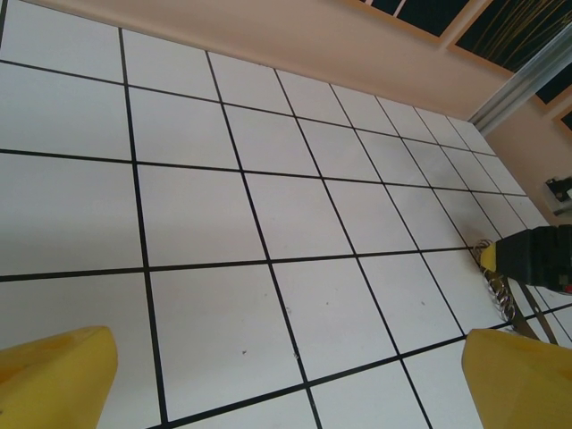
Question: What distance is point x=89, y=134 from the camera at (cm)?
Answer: 29.2

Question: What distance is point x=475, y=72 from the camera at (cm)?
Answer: 67.8

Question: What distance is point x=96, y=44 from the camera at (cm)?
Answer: 35.8

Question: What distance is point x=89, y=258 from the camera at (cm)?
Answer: 23.5

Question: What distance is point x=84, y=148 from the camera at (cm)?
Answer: 28.2

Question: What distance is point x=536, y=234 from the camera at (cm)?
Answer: 37.6

